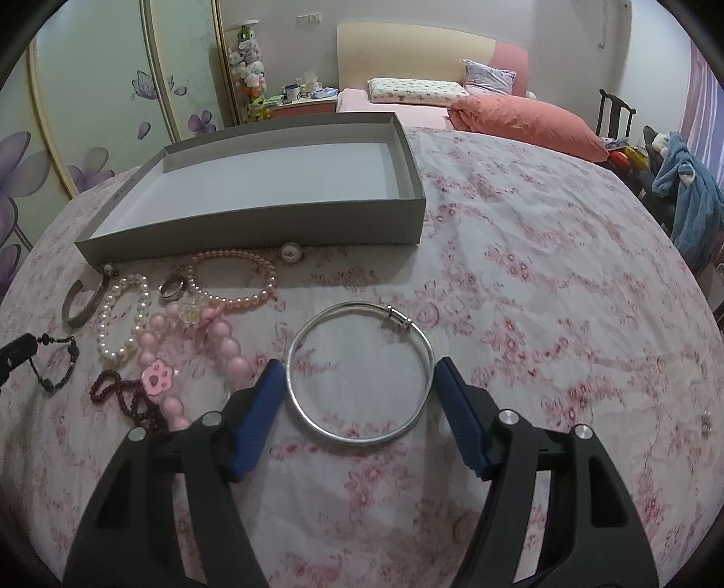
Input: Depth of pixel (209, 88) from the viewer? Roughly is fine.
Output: approximately 131 centimeters
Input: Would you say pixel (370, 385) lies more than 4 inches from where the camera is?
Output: yes
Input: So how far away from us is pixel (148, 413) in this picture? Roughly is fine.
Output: approximately 10 centimeters
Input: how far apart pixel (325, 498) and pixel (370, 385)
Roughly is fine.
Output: approximately 5 centimeters
